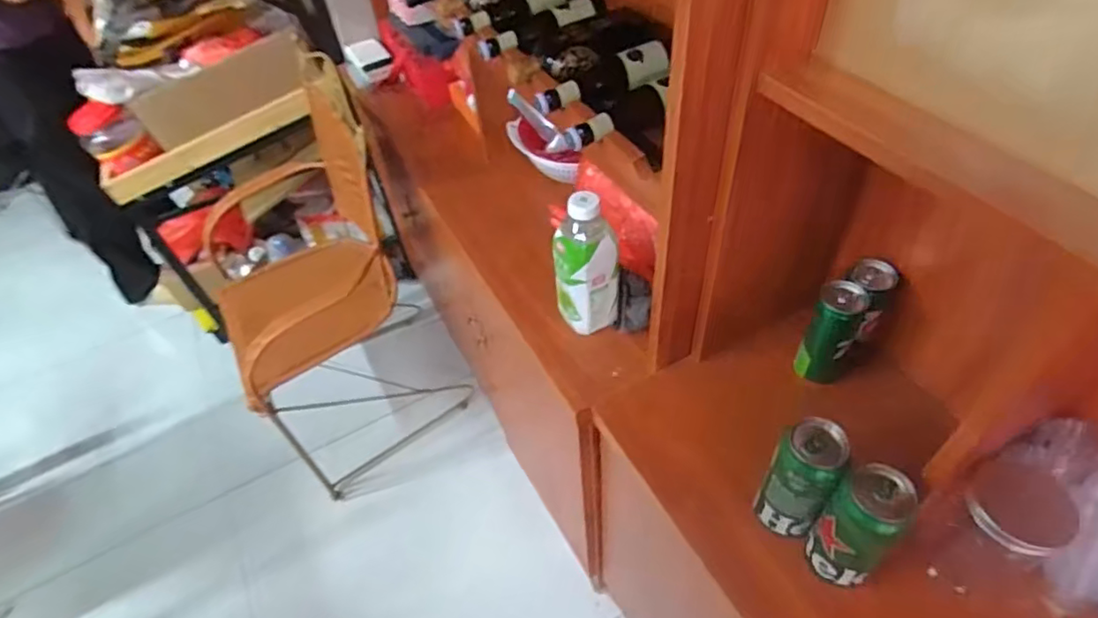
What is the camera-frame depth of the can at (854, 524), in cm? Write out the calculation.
Opposite edges: (899, 469), (821, 578)
Actual size parallel to the image plane ≈ 13.1 cm
Size in the image = √((899 - 821)² + (578 - 469)²) = 134 px
Focal length ≈ 600 px
Distance = focal length · actual size / size in the image = 600 · 13.1 / 134 = 58.7 cm
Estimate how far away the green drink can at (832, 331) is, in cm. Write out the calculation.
Opposite edges: (852, 281), (813, 382)
Actual size parallel to the image plane ≈ 13.4 cm
Size in the image = √((852 - 813)² + (382 - 281)²) = 108 px
Distance = focal length · actual size / size in the image = 600 · 13.4 / 108 = 74.4 cm
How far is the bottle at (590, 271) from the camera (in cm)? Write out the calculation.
Opposite edges: (579, 190), (591, 334)
Actual size parallel to the image plane ≈ 19.5 cm
Size in the image = √((591 - 579)² + (334 - 190)²) = 144 px
Distance = focal length · actual size / size in the image = 600 · 19.5 / 144 = 81.2 cm
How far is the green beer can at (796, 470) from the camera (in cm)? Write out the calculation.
Opposite edges: (828, 419), (778, 535)
Actual size parallel to the image plane ≈ 12.9 cm
Size in the image = √((828 - 778)² + (535 - 419)²) = 126 px
Distance = focal length · actual size / size in the image = 600 · 12.9 / 126 = 61.4 cm
